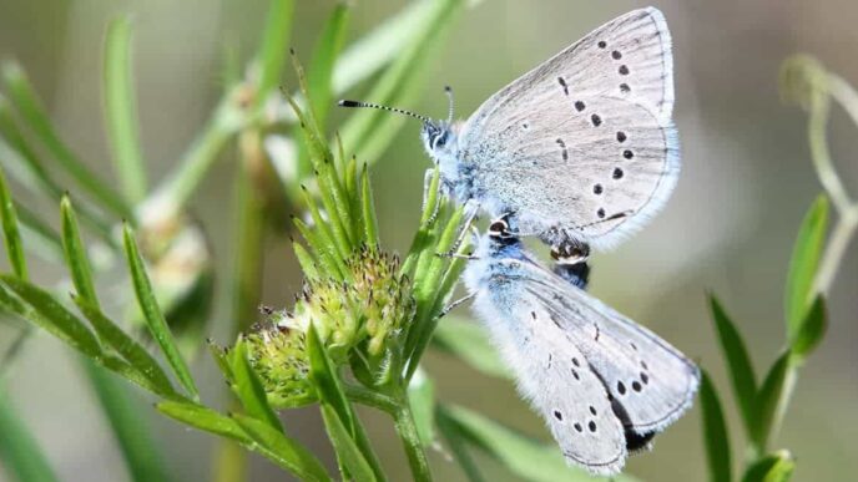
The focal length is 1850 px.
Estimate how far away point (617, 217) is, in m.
0.123
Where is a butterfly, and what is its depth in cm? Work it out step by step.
Position in the image: (571, 140)
Opposite edges: (459, 199), (671, 85)
Apparent span = sqrt((671 - 459)**2 + (199 - 85)**2) = 241 px
True span ~ 1.6 cm
Depth = focal length * true span / apparent span = 1850 * 1.6 / 241 = 12.3 cm
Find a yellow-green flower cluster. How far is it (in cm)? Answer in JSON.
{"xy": [336, 324], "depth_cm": 10.3}
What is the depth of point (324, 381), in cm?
9.7
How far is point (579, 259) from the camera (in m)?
0.123
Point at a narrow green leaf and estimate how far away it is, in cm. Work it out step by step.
Position in the image: (122, 110)
Opposite edges: (114, 20), (134, 202)
Apparent span = sqrt((134 - 114)**2 + (202 - 20)**2) = 183 px
True span ~ 1.4 cm
Depth = focal length * true span / apparent span = 1850 * 1.4 / 183 = 14.2 cm
